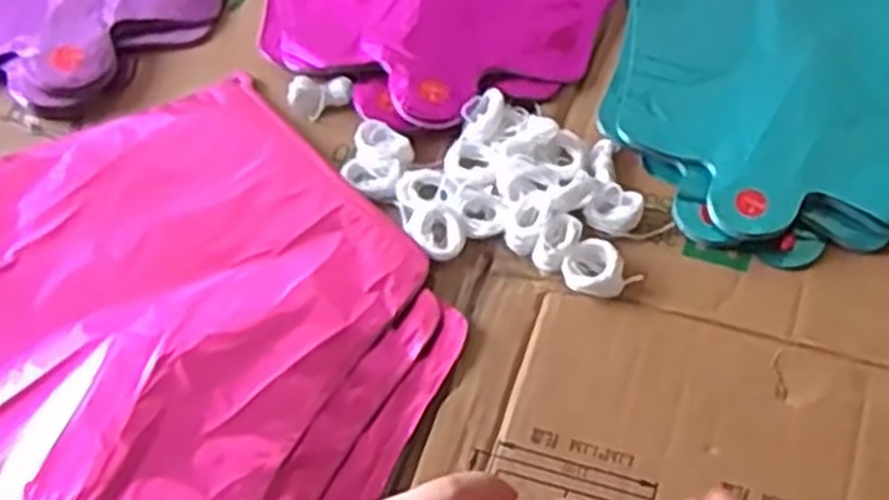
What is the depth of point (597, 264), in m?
0.449
